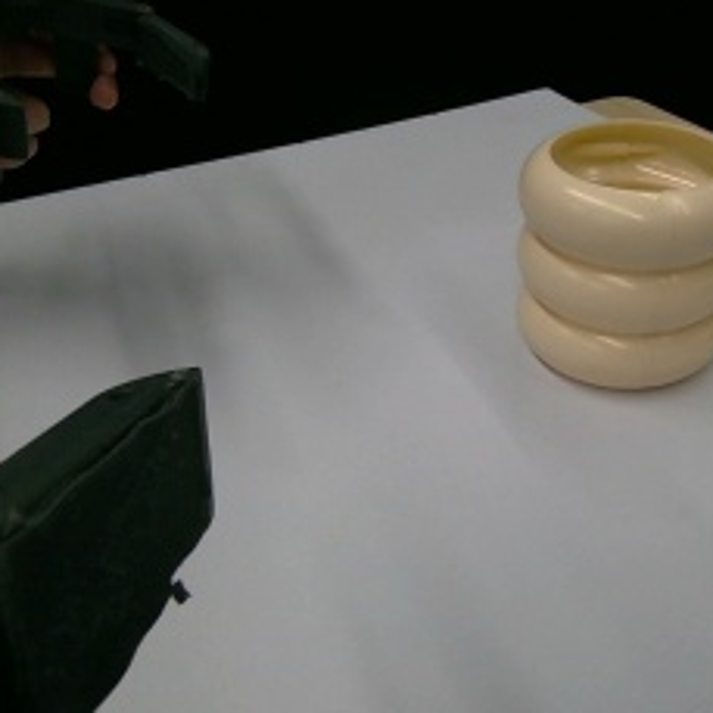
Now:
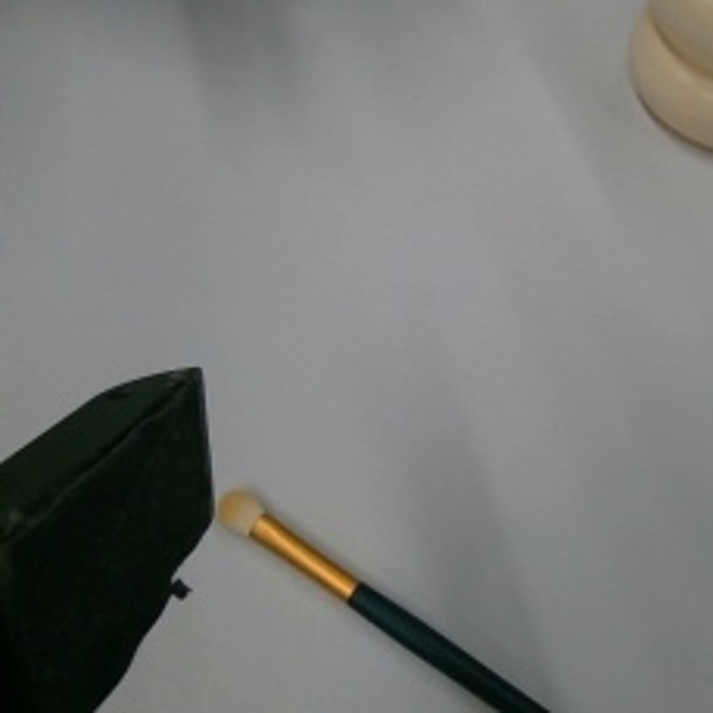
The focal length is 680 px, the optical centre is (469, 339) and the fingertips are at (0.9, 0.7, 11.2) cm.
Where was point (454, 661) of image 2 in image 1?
out of view
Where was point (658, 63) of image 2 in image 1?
[544, 326]
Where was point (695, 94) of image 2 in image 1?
[580, 346]
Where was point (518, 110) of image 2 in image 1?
[431, 383]
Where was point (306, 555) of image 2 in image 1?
out of view
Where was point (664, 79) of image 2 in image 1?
[552, 338]
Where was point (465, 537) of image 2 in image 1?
out of view
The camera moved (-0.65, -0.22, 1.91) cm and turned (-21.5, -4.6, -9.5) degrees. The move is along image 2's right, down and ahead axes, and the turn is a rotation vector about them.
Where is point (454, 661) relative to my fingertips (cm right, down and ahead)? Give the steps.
Match in image 1: out of view, so can't triangulate
Depth by eye ≈ 17.9 cm
Right of the camera = (x − centre x) × depth / focal length = (454 − 469) × 17.9 / 680 = -0.4 cm
Down from the camera = (y − centre y) × depth / focal length = (661 − 339) × 17.9 / 680 = 8.5 cm
Offset = (right, down, depth) − fingertips = (-0.4, 8.5, 17.9) − (0.9, 0.7, 11.2) = (-1.3, 7.8, 6.7) cm
Is that point where the fingertips would close? no
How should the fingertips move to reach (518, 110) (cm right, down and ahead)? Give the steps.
Match in image 1: (431, 383)
Lens distortion: small
With the camera's turn undone = (431, 383) rotated by (21.5, 4.6, 9.5) degrees = (501, 119)
Disparity in x = 501 − 518 = -17 px
Pixels from centre = 501 − 469 = 32 px
Depth = (focal length × move right − pixels from centre × move ahead) / disparity = (680 × (-0.65) − 32 × 1.91) / (-17) = (-442 − 61.12) / (-17) = -503.12 / (-17) = 29.6 cm
Right of the camera = (x − centre x) × depth / focal length = (518 − 469) × 29.6 / 680 = 2.1 cm
Down from the camera = (y − centre y) × depth / focal length = (110 − 339) × 29.6 / 680 = -10.0 cm
Offset = (right, down, depth) − fingertips = (2.1, -10.0, 29.6) − (0.9, 0.7, 11.2) = (1.2, -10.7, 18.4) cm
Is that point where the fingertips would close? no
